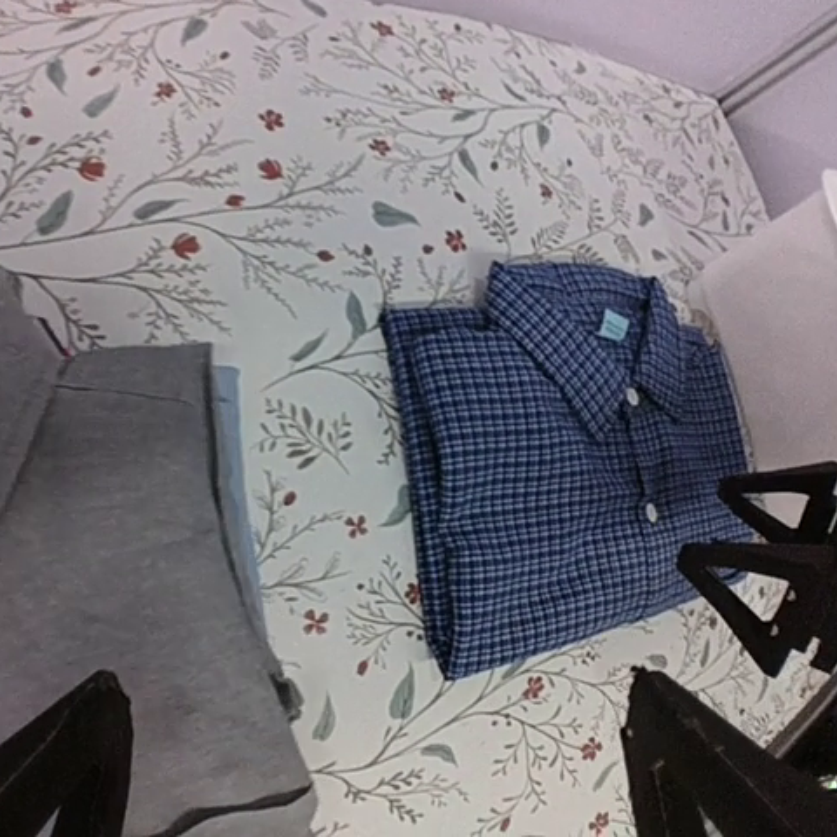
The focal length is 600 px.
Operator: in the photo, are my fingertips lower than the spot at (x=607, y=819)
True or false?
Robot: false
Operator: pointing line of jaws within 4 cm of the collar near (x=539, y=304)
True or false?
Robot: false
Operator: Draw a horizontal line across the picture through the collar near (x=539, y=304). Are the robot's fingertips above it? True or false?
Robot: false
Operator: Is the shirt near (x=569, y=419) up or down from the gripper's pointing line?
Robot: down
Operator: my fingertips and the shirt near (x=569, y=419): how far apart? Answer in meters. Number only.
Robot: 0.278
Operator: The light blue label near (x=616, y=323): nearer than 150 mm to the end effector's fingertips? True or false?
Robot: false
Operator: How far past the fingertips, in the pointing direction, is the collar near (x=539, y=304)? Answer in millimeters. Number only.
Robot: 278
